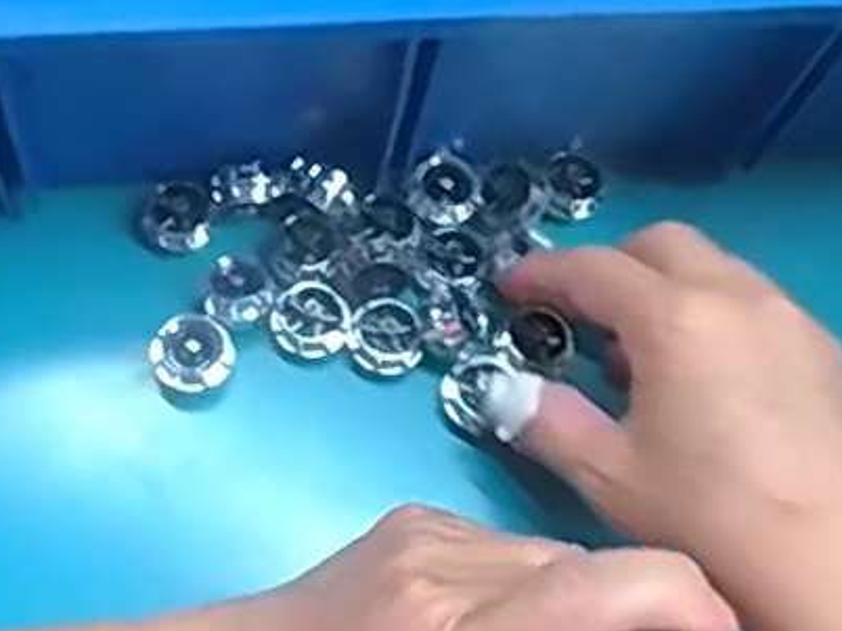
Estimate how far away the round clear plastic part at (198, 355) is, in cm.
39.4
